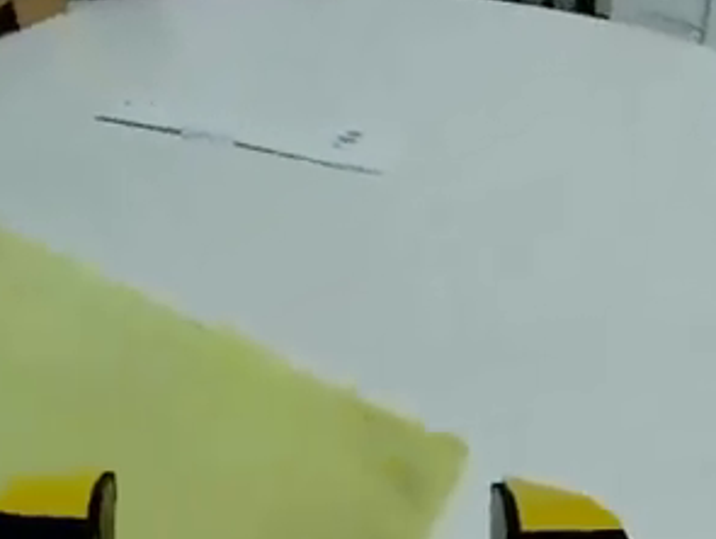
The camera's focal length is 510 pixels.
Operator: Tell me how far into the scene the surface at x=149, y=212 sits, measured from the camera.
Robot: 29.7 centimeters
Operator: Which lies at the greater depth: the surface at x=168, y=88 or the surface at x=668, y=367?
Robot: the surface at x=168, y=88
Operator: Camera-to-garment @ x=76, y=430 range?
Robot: 17.4 centimeters
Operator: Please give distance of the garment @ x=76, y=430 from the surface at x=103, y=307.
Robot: 7.3 centimeters
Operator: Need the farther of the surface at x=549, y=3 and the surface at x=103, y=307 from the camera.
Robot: the surface at x=549, y=3
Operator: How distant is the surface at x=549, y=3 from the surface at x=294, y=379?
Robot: 471.1 centimeters
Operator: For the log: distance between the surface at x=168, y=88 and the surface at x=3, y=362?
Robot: 35.4 centimeters
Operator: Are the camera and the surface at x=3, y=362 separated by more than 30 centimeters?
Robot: no
